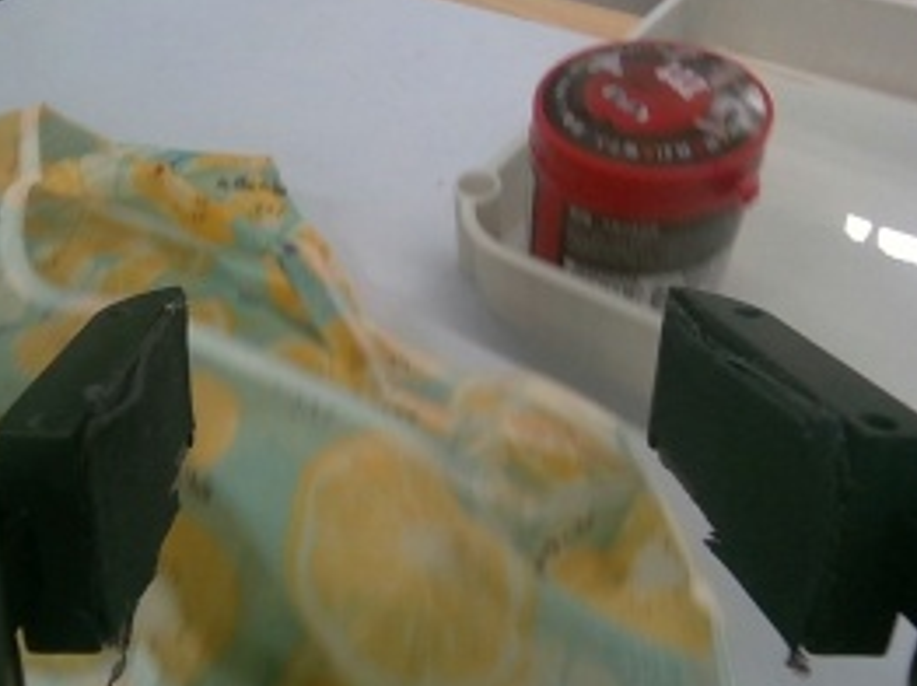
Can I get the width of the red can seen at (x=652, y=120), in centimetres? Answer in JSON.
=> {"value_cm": 5.9}
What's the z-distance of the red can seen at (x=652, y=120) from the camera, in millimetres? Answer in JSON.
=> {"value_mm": 203}
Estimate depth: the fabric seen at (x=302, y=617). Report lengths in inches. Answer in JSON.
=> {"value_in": 6.8}
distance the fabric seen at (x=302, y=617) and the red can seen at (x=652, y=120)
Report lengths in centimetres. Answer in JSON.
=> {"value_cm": 15.4}
